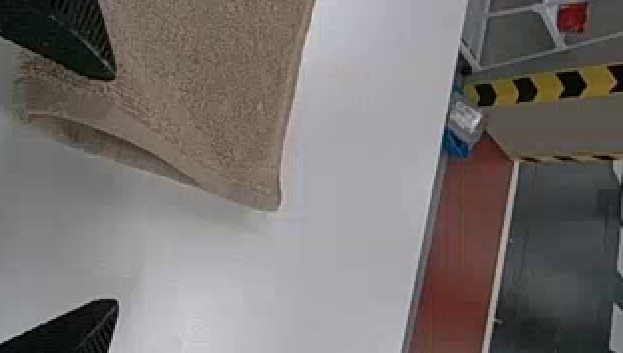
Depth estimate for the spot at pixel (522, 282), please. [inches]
119.0 in
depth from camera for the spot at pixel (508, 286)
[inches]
111.8 in
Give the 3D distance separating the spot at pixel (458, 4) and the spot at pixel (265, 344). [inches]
16.2 in
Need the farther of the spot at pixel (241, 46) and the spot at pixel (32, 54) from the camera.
the spot at pixel (241, 46)
